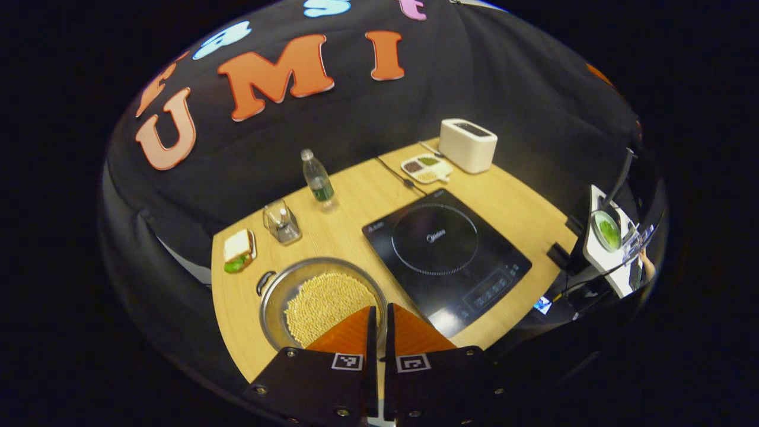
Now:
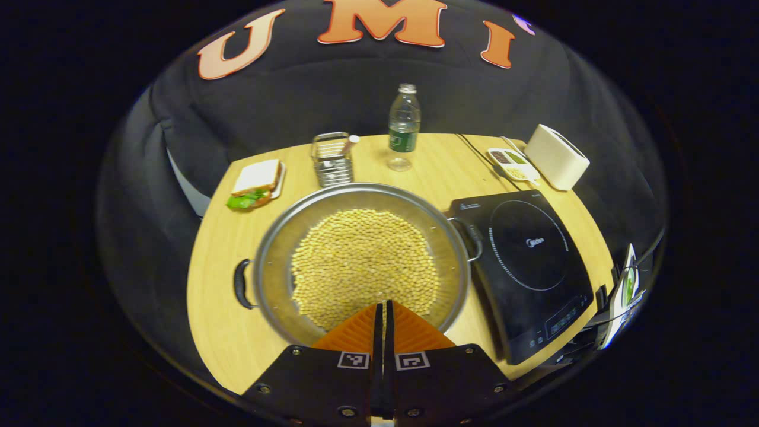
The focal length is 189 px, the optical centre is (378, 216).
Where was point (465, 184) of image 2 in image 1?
[381, 205]
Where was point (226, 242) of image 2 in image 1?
[235, 296]
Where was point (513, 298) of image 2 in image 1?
[425, 282]
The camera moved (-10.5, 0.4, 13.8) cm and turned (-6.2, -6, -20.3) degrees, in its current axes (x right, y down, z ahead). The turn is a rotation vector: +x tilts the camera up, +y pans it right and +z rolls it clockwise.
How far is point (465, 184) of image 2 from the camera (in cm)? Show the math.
Same point in image 1: (381, 205)
Lens distortion: too large to triangulate
Depth ~ 37.8 cm
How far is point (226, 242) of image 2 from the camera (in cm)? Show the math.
Same point in image 1: (235, 296)
Lens distortion: too large to triangulate
Depth ~ 28.8 cm
